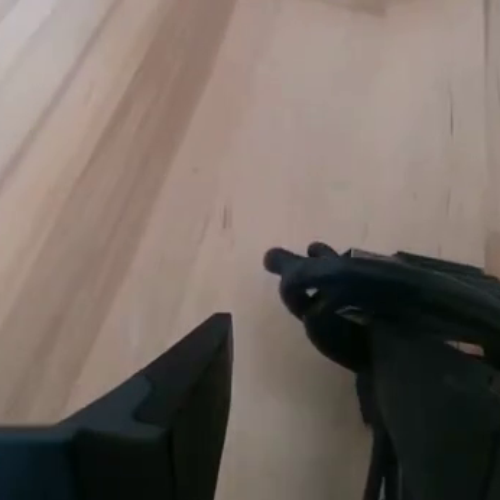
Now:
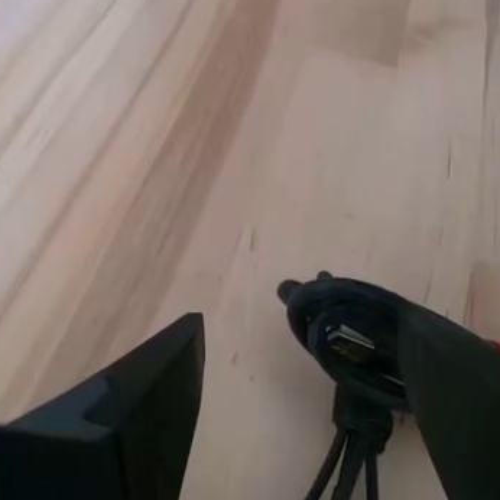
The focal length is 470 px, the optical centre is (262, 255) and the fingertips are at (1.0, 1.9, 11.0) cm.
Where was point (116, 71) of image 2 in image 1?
[56, 34]
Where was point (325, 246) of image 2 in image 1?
[313, 217]
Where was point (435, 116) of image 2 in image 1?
[430, 71]
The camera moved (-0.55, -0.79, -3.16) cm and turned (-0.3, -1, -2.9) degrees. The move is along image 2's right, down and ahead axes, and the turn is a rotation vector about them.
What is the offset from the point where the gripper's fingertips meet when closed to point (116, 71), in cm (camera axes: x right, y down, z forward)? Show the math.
In image 1: (56, 34)
Lens distortion: small
With the camera's turn undone = (56, 34) rotated by (0.3, 1, 2.9) degrees = (77, 23)
Shift in y = 23 - 71 = -48 px
Pixels from centre = 23 - 255 = -232 px
Depth = (focal length * move down - pixels from centre * move ahead) / shift = (470 * (-0.79) - (-232) * (-3.16)) / (-48) = (-371.3 - 733.12) / (-48) = -1104.42 / (-48) = 23.0 cm
Right of the camera ~ -7.2 cm
Down from the camera ~ -9.1 cm
From the fingertips = (right, down, depth) - fingertips = (-7.2, -9.1, 23.0) - (1.0, 1.9, 11.0) = (-8.2, -11.0, 12.0) cm
If I closed now, would that point be between the fingertips? no
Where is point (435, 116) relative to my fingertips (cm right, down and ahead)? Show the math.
In image 1: (430, 71)
Lens distortion: small
With the camera's turn undone = (430, 71) rotated by (0.3, 1, 2.9) degrees = (449, 76)
Shift in y = 76 - 116 = -40 px
Pixels from centre = 76 - 255 = -179 px
Depth = (focal length * move down - pixels from centre * move ahead) / shift = (470 * (-0.79) - (-179) * (-3.16)) / (-40) = (-371.3 - 565.64) / (-40) = -936.94 / (-40) = 23.4 cm
Right of the camera = (x - centre x) * depth / focal length = (435 - 262) * 23.4 / 470 = 8.6 cm
Down from the camera = (y - centre y) * depth / focal length = (116 - 255) * 23.4 / 470 = -6.9 cm
From the fingertips = (right, down, depth) - fingertips = (8.6, -6.9, 23.4) - (1.0, 1.9, 11.0) = (7.6, -8.8, 12.4) cm
If I closed now, would that point be between the fingertips? no
